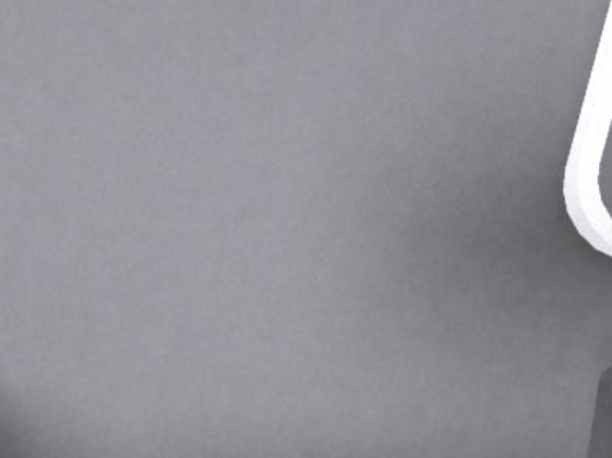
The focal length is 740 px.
tool tip to the surface at (182, 347) along axis (centimeters) = 1.6
lateral and vertical fingertip move to the surface at (182, 347) (centimeters; use signs: + is right and up) = -0.8, +0.2
the surface at (460, 411) left/right of gripper = right
gripper advance to level with the surface at (460, 411) (centimeters) = 1.2
